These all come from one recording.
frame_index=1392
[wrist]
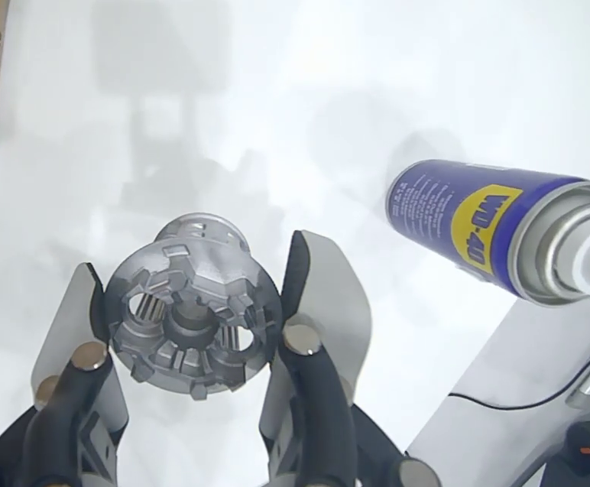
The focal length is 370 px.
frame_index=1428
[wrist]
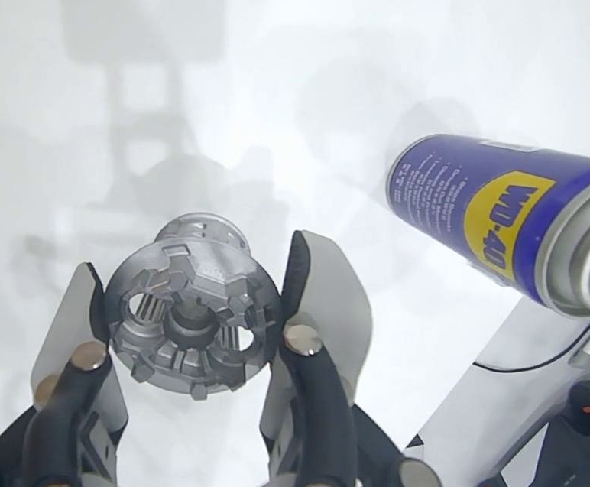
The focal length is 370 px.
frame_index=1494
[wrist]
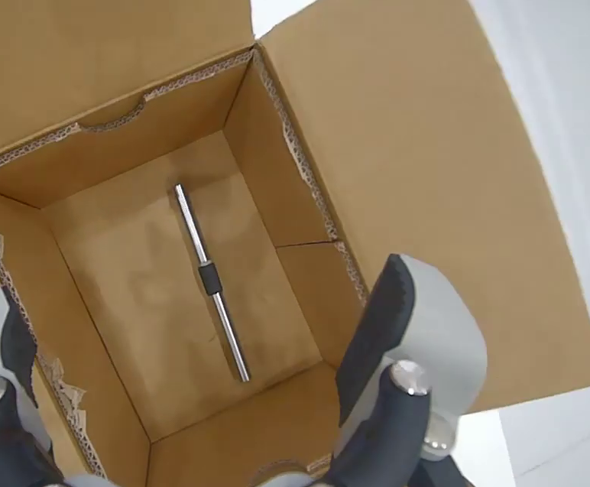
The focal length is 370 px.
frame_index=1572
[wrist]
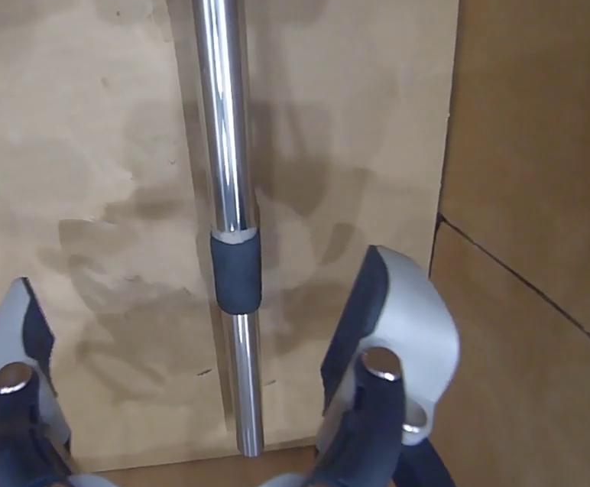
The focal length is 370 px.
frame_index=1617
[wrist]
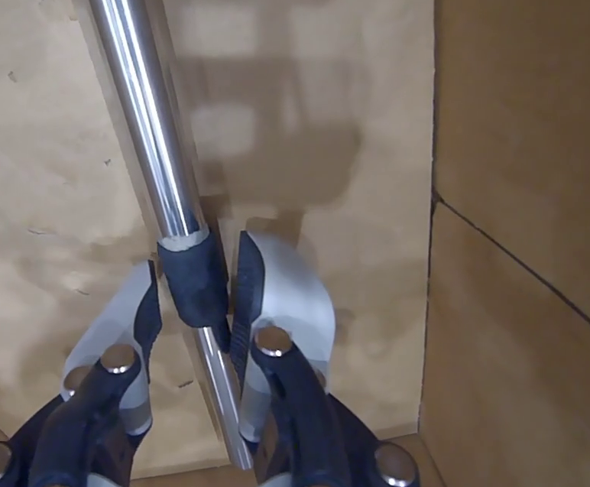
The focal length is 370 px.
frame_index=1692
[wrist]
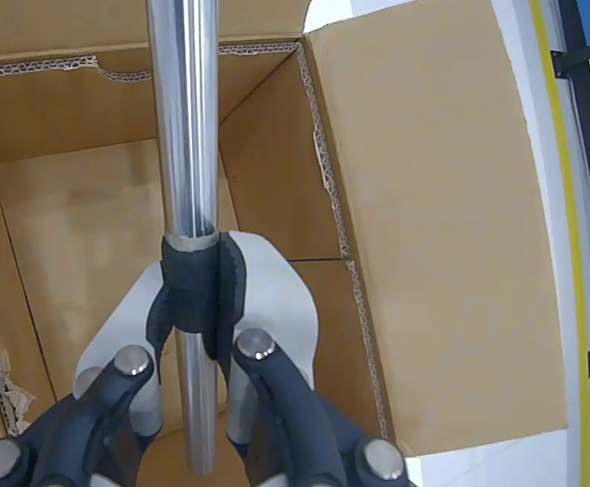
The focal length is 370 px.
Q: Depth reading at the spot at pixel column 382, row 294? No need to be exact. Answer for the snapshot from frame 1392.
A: Approx. 25 cm
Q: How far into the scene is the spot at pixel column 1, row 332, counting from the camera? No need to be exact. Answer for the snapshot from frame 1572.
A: Approx. 8 cm
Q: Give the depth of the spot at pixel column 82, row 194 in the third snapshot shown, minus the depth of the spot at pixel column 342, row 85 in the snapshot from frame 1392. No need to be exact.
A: 16 cm
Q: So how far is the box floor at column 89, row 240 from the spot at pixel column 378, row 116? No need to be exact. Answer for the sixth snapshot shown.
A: Approx. 26 cm
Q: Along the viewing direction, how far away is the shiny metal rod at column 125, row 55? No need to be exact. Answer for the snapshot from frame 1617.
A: Approx. 8 cm
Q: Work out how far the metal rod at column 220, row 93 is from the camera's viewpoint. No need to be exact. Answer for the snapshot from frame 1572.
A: Approx. 11 cm
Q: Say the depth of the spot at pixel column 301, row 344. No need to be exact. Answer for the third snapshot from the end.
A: Approx. 19 cm
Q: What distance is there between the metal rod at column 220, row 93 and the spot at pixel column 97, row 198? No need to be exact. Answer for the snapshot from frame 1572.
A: Approx. 6 cm
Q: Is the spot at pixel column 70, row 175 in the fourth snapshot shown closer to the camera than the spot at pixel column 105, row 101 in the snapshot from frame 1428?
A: Yes
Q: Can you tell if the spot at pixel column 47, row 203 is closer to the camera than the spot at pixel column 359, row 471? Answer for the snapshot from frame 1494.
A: No
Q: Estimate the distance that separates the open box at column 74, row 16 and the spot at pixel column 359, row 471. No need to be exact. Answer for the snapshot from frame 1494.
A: Approx. 24 cm
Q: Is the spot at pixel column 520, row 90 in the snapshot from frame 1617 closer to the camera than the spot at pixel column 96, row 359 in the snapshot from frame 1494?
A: Yes
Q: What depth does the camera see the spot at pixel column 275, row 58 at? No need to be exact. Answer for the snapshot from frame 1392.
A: Approx. 19 cm
